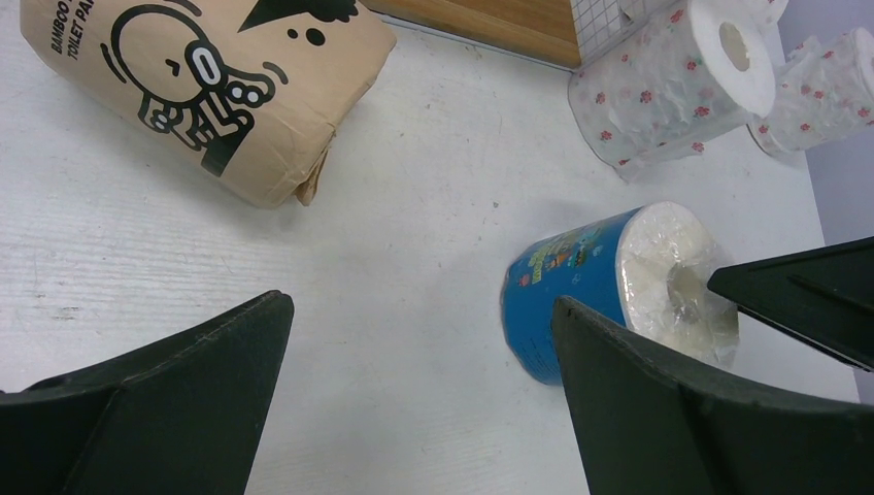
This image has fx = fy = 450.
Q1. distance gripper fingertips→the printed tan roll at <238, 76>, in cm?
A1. 10.8 centimetres

